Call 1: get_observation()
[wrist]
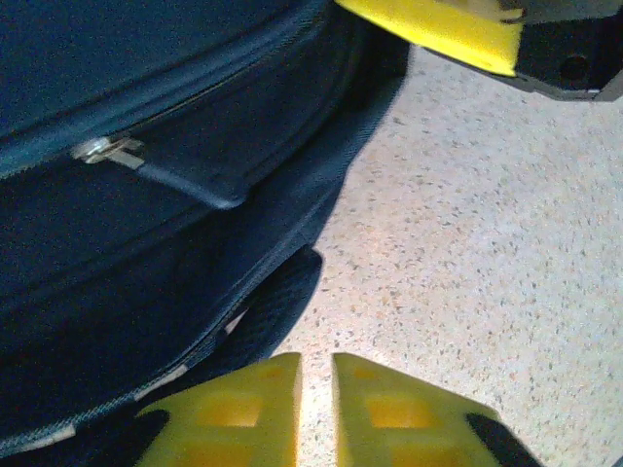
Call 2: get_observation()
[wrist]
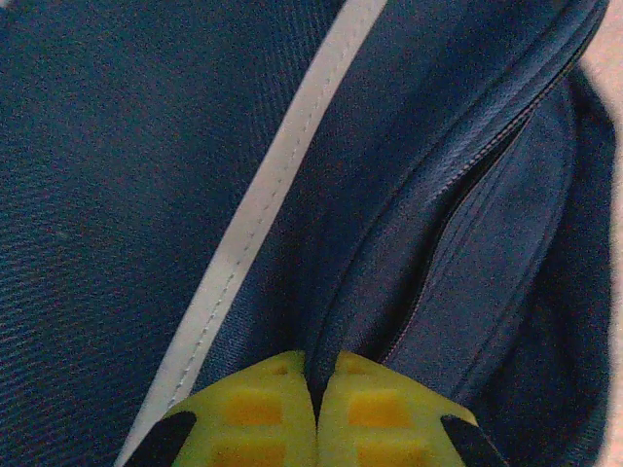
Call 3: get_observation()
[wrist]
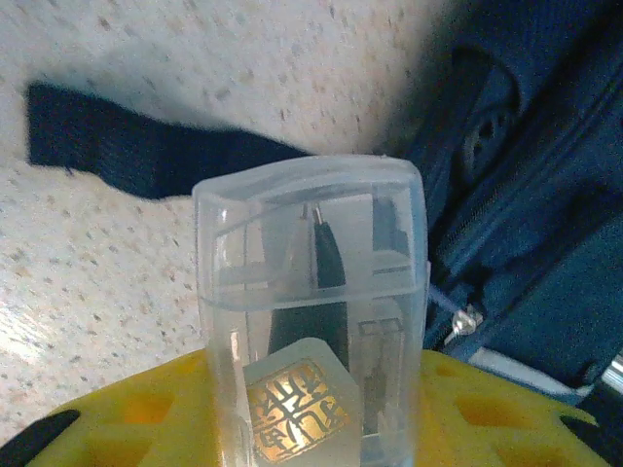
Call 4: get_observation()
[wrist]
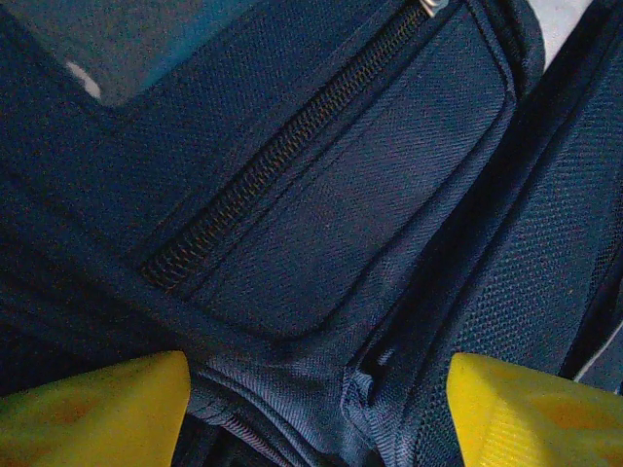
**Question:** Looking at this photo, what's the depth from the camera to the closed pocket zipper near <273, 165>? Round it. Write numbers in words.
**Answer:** Ten centimetres.

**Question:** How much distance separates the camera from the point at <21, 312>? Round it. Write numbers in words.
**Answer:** Eight centimetres.

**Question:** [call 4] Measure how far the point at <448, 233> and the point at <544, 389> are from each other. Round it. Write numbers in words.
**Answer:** Seven centimetres.

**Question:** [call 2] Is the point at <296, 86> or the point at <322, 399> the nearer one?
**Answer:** The point at <322, 399>.

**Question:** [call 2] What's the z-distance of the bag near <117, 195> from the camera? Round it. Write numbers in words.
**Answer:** Ten centimetres.

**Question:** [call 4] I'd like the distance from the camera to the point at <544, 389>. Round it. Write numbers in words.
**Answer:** Seven centimetres.

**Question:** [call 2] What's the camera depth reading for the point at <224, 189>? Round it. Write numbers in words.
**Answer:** Eleven centimetres.

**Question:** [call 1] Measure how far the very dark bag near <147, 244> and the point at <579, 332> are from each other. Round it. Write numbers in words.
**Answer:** Twenty-nine centimetres.

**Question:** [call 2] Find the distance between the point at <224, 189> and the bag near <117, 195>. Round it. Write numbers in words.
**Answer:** Three centimetres.

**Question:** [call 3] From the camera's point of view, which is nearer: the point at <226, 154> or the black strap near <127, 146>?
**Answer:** The black strap near <127, 146>.

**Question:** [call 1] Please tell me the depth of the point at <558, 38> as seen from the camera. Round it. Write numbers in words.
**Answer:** Nine centimetres.

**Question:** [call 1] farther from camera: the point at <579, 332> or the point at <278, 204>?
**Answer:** The point at <579, 332>.

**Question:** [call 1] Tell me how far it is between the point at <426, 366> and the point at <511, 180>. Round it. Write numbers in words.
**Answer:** Thirteen centimetres.

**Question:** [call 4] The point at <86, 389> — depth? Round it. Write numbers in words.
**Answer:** Seven centimetres.

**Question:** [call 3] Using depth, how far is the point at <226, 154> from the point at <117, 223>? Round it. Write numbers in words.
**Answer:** Five centimetres.

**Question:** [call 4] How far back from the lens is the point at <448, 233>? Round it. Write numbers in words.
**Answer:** Thirteen centimetres.

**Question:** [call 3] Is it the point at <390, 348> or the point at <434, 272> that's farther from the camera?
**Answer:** The point at <434, 272>.

